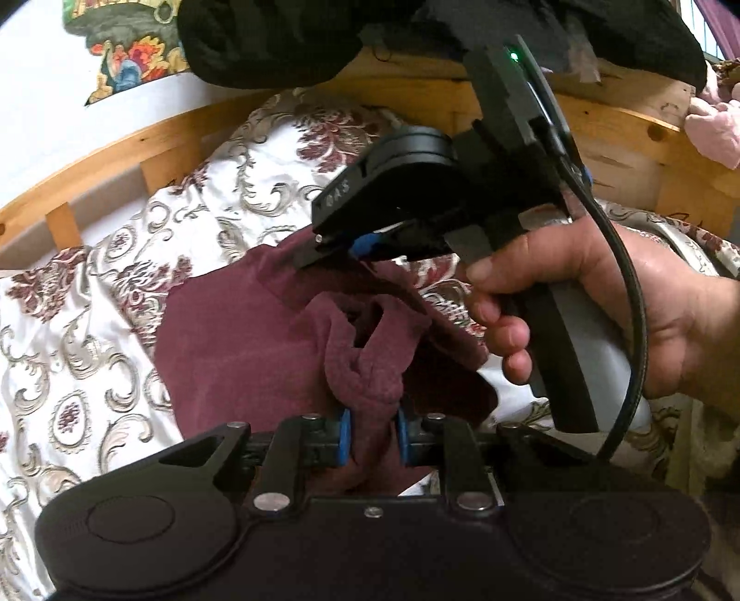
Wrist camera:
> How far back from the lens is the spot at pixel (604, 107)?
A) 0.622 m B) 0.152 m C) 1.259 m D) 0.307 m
D
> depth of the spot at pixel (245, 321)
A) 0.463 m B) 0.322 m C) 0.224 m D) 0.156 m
C
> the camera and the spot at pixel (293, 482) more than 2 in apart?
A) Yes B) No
A
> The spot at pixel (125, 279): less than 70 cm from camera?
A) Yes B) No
A
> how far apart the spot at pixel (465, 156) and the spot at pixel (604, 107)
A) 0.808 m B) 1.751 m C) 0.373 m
C
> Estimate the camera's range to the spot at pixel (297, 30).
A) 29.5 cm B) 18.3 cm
A
